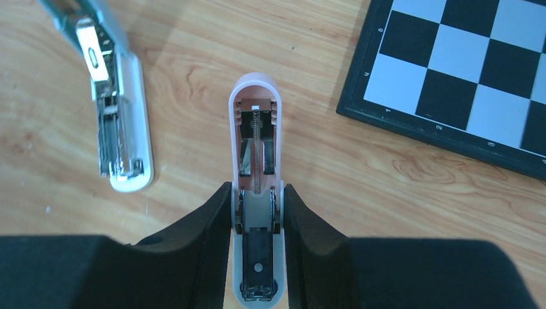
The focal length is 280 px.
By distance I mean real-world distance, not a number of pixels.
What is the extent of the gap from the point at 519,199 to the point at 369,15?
0.17 m

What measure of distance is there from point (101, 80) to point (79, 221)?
0.10m

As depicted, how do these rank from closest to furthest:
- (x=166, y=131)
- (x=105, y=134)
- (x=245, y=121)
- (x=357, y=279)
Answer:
(x=357, y=279) < (x=245, y=121) < (x=105, y=134) < (x=166, y=131)

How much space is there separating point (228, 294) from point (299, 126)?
0.423 ft

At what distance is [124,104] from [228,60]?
0.270ft

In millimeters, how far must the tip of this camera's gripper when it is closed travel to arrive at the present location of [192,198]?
73

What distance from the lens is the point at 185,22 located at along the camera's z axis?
0.727 feet

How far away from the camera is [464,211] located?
19.6 centimetres

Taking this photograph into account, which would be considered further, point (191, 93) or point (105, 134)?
point (191, 93)

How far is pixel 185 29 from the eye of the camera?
0.22 metres

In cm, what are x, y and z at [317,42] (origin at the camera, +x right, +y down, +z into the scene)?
(3.7, -8.7, 21.7)

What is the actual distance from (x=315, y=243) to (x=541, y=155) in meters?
0.20

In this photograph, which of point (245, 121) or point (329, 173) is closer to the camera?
point (245, 121)

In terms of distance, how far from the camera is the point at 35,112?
0.695 feet

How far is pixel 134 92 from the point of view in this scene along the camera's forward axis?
0.654ft

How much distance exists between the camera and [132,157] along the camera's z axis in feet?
0.63

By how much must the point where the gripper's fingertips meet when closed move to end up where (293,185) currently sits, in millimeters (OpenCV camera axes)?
(23, 4, 51)

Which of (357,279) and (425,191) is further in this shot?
(425,191)

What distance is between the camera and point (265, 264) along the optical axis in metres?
0.13

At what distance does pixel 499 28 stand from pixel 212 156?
0.22 m

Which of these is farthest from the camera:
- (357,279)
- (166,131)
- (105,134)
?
(166,131)

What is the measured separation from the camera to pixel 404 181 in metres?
0.20

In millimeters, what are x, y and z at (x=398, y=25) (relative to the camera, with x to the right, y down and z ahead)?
(92, -91, 197)

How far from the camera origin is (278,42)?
0.714ft

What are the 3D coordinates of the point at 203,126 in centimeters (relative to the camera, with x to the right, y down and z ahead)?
(-5.0, -2.0, 20.8)

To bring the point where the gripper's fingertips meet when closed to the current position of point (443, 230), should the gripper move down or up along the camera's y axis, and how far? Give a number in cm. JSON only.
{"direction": "down", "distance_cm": 3.6}

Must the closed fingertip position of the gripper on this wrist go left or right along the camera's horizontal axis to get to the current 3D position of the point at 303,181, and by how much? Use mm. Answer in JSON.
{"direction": "right", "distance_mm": 30}
